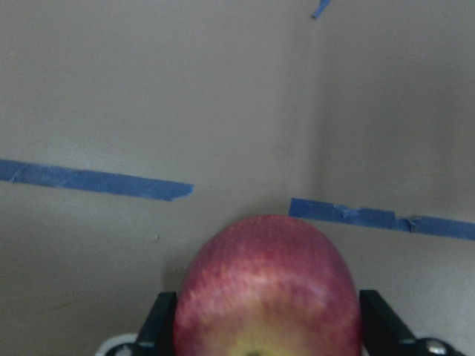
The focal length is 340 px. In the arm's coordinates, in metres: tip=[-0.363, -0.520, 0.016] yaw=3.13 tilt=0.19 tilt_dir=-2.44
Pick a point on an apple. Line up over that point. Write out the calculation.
Apple: pixel (268, 288)
Going straight down, the gripper lands at: (266, 302)
Error right in the image ≈ -0.007 m
Error up in the image ≈ 0.019 m
Image right, in the arm's axes = (cos(yaw), sin(yaw)) = (cos(3.13), sin(3.13)) = (-1.000, 0.012)
Image up, in the arm's axes = (-sin(yaw), cos(yaw)) = (-0.012, -1.000)
Move = error right × image right + error up × image up = -0.007 × (-1.000, 0.012) + 0.019 × (-0.012, -1.000) = (0.007, -0.019) m
New position = tip + move = (-0.363, -0.520) + (0.007, -0.019) = (-0.356, -0.539) m
Length of the move = √(0.007² + (-0.019)²) = 0.02025 m
Lined up already (within 0.02 m)? 0.02025 ≥ 0.02, so no
